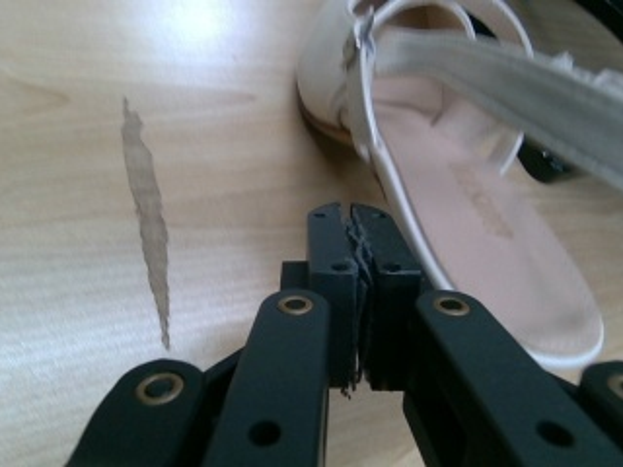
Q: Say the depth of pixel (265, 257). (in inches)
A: ~5.9 in.
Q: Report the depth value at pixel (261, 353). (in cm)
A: ~6.3 cm.
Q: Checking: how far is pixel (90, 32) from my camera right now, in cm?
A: ~16.4 cm.
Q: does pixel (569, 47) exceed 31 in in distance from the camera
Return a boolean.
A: False
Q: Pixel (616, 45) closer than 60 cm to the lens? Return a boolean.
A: True
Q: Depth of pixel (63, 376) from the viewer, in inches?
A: ~4.4 in.
